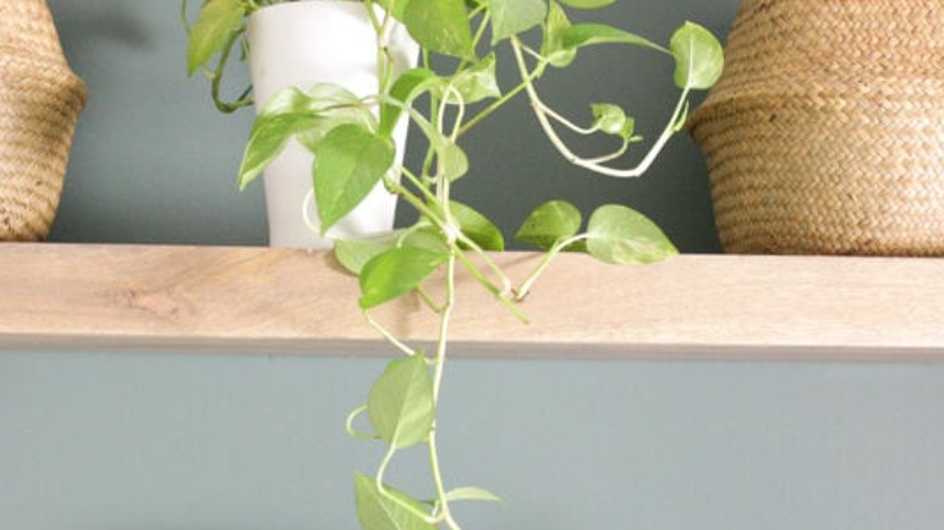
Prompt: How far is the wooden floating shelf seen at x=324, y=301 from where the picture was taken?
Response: 1356 mm.

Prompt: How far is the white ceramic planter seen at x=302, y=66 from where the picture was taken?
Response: 1405 mm.

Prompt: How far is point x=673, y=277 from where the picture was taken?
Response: 1370 mm.

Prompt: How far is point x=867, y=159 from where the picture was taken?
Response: 1414 mm.

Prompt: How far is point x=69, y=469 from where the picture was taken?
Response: 1658 mm.

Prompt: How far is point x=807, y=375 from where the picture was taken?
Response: 1676 mm.

